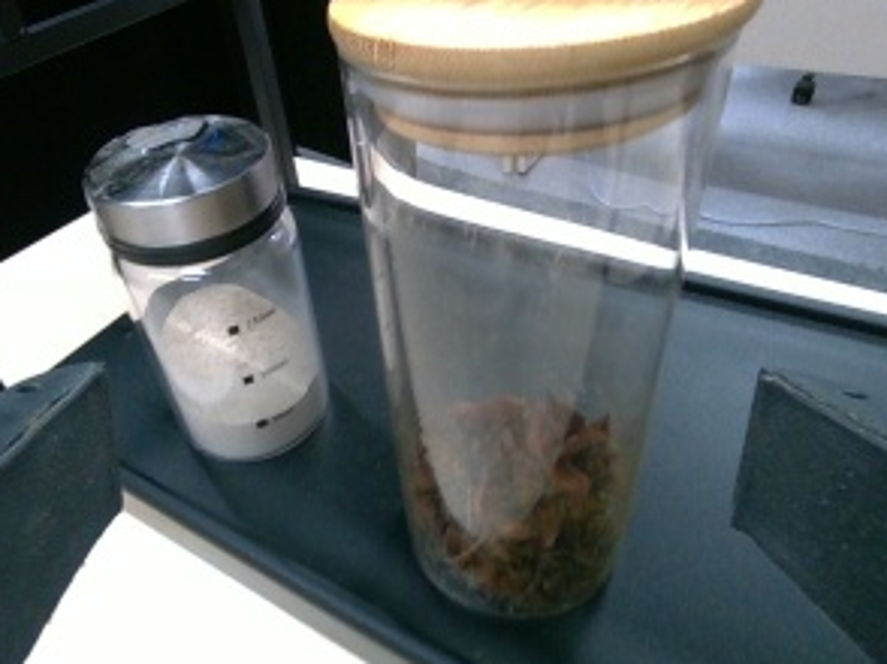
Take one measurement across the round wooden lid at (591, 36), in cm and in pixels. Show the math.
Real size ~ 5.6 cm
Opposite edges: (333, 36), (734, 36)
Apparent size = 734 - 333 = 401 px
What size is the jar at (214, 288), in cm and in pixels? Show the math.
Real size ~ 11.6 cm
Opposite edges: (164, 124), (266, 456)
Apparent size = sqrt((266 - 164)**2 + (456 - 124)**2) = 347 px
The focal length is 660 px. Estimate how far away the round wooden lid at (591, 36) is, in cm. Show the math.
Depth = focal length * real size / apparent size = 660 * 5.6 / 401 = 9.2 cm
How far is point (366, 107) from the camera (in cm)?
10.6
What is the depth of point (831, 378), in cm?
23.6
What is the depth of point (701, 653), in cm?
17.2
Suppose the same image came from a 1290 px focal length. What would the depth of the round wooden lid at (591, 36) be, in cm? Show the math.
Depth = focal length * real size / apparent size = 1290 * 5.6 / 401 = 18.0 cm
